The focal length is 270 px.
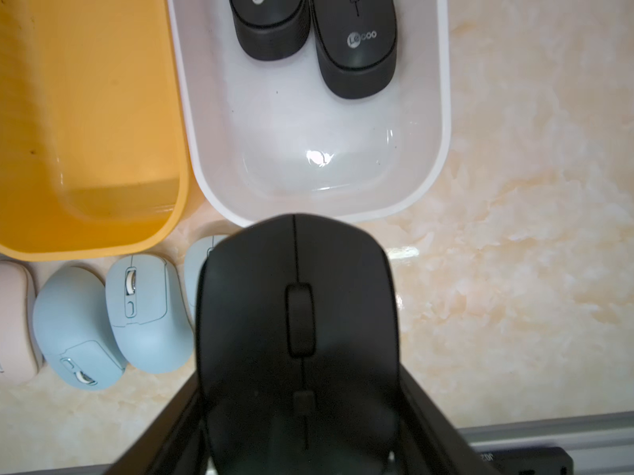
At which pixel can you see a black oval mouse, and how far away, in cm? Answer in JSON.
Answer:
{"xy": [297, 329], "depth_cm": 6.9}

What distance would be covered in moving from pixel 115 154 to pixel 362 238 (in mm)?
247

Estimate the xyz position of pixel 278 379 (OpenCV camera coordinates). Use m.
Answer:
(-0.010, 0.034, 0.069)

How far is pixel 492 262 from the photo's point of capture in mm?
250

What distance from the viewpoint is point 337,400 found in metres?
0.072

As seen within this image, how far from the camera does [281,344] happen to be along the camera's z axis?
0.069 meters

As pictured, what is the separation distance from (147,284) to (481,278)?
0.961ft

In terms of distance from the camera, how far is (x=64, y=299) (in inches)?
8.59

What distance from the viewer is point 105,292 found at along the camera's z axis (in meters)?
0.223

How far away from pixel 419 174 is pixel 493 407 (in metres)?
0.240

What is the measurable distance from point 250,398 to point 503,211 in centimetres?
25.9

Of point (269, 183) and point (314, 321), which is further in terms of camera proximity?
point (269, 183)

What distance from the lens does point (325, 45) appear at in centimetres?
19.1

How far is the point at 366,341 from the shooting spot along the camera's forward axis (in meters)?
0.073

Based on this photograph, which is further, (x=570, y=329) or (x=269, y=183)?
(x=570, y=329)

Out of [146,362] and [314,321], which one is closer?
[314,321]

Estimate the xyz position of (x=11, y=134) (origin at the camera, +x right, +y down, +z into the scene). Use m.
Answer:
(-0.237, -0.074, 0.191)

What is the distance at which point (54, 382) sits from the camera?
0.258 metres
